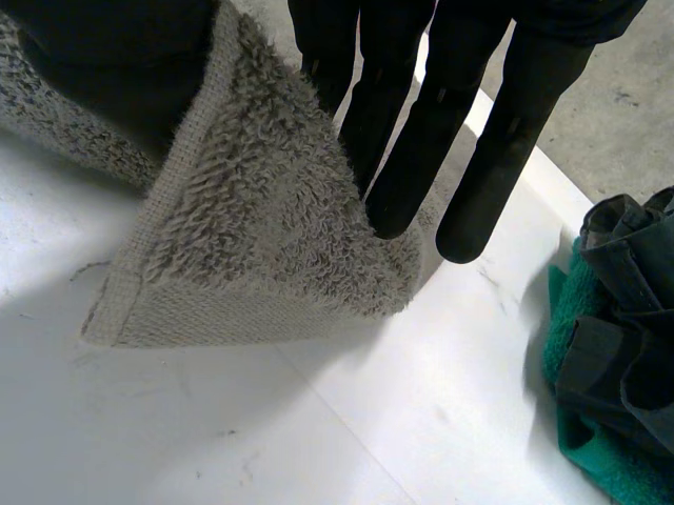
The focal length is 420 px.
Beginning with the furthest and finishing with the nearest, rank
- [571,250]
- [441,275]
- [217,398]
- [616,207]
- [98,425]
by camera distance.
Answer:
[571,250] → [616,207] → [441,275] → [217,398] → [98,425]

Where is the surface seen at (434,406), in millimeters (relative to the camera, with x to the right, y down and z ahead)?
(43, 68, 177)

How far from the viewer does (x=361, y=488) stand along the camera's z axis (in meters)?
0.138

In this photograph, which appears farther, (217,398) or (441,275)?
(441,275)

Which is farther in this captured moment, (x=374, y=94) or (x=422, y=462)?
(x=422, y=462)

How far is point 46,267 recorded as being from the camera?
12.1 centimetres

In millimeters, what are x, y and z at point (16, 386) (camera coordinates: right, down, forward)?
(-79, 34, 102)

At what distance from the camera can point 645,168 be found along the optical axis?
20.45 inches

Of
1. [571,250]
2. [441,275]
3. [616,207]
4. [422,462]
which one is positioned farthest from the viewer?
[571,250]

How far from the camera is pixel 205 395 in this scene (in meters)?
0.127

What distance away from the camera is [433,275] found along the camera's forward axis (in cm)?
23.2

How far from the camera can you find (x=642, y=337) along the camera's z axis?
0.185m

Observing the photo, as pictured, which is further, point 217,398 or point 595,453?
point 595,453

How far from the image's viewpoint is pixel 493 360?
0.219 meters

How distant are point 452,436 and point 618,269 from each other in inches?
4.68

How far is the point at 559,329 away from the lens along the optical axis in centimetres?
23.3

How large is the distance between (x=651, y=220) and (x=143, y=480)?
1.036 ft

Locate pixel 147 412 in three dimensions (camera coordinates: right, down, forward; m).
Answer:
(-0.052, 0.046, 0.115)

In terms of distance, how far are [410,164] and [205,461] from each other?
4.12 inches

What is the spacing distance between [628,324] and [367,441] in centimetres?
14.9

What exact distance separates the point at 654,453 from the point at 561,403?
0.044 meters

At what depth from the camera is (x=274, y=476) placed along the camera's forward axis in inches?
4.90

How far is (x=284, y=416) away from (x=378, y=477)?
4.0 cm
